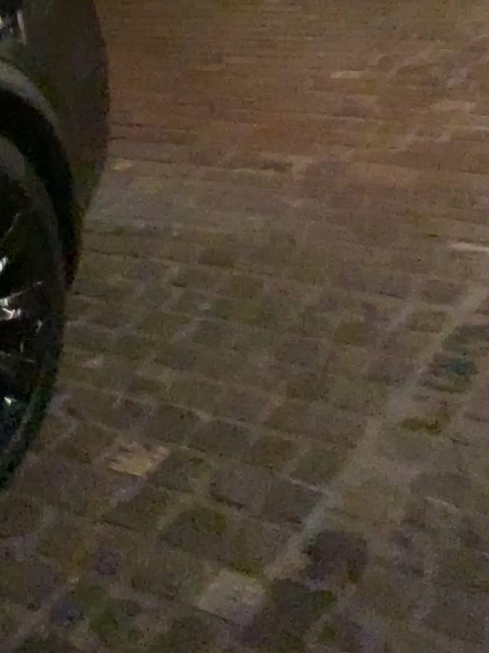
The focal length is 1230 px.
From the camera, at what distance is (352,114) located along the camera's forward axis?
13.1 feet

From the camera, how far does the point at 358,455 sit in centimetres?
234

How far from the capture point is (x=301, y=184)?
3.51m

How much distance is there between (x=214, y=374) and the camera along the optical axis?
103 inches

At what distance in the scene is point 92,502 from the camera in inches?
89.4

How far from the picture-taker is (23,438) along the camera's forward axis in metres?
2.36

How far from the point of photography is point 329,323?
110 inches

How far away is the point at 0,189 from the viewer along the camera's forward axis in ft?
6.95

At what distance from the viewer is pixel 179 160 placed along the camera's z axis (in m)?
3.75
